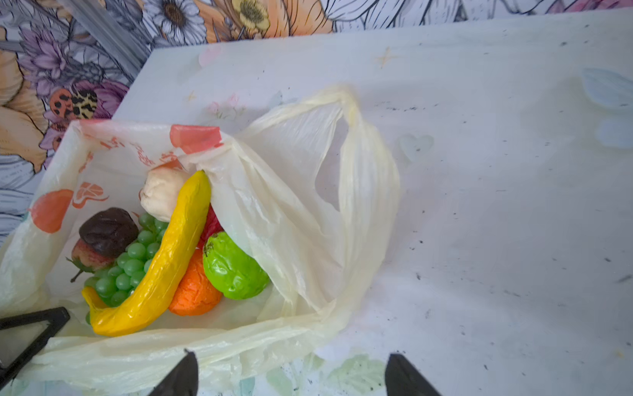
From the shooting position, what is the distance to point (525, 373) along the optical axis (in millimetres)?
192

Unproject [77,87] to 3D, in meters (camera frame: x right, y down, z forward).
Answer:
(-0.501, -0.216, 0.515)

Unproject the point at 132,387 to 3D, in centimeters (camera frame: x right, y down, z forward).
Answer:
(-17.3, 16.6, 21.2)

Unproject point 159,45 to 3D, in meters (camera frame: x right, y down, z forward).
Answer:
(-0.345, -0.310, 0.563)

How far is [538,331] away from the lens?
0.660 feet

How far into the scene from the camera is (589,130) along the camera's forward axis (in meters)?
0.256

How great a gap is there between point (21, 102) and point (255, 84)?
17.40 inches

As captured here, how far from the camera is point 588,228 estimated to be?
0.223 meters

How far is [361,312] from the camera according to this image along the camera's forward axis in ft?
0.773

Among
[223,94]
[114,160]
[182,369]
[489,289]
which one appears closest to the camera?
[182,369]

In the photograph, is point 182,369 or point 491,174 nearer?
point 182,369

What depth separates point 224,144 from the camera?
245mm

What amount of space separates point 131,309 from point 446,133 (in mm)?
349

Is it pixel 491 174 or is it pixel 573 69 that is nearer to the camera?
pixel 491 174

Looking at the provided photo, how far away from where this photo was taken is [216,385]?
233mm

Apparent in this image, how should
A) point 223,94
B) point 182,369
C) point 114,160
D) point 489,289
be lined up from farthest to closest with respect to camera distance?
point 223,94, point 114,160, point 489,289, point 182,369

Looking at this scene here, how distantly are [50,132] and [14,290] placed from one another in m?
0.417

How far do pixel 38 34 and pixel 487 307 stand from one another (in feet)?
2.568

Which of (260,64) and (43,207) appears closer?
(43,207)

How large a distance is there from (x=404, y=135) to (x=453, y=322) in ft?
0.603

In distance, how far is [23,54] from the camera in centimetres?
43.8

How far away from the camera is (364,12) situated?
38.5cm

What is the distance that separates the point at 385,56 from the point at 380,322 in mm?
308
